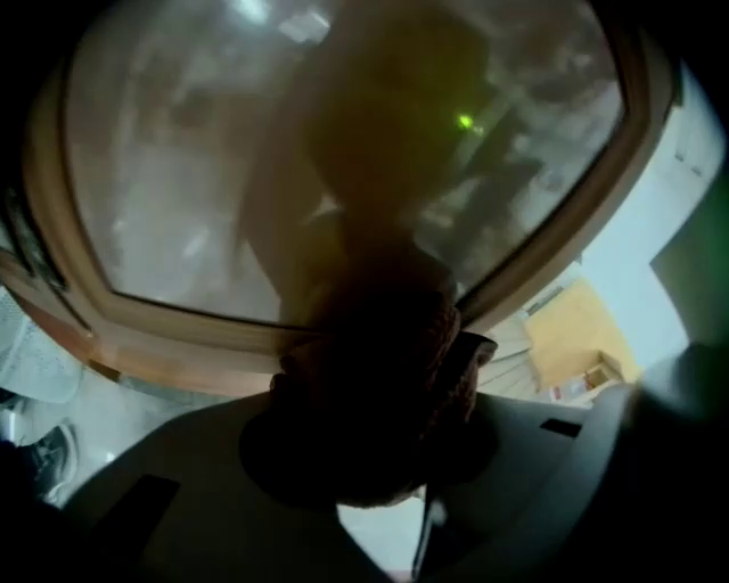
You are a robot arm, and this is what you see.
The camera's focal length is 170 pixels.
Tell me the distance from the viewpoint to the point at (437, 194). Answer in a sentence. It's about 45 millimetres away.
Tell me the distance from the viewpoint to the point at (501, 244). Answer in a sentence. It's about 62 millimetres away.
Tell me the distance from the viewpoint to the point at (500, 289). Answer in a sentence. It's about 78 millimetres away.
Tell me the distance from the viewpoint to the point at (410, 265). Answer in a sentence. It's about 93 millimetres away.
